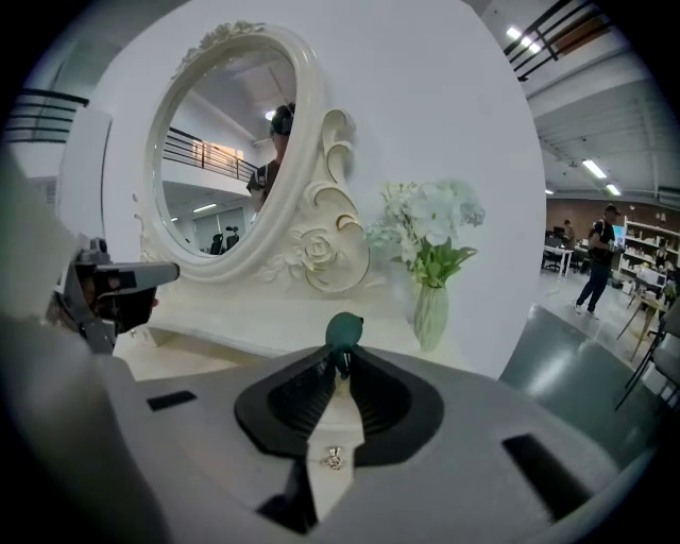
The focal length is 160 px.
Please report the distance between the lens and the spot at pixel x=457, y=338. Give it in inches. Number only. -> 11.3
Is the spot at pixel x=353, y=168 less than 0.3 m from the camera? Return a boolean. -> true
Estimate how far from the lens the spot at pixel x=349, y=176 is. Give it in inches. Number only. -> 9.2
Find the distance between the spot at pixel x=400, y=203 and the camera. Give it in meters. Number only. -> 0.168
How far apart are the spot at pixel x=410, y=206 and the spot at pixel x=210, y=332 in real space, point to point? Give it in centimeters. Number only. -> 32.1
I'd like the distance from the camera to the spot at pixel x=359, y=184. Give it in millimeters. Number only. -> 240
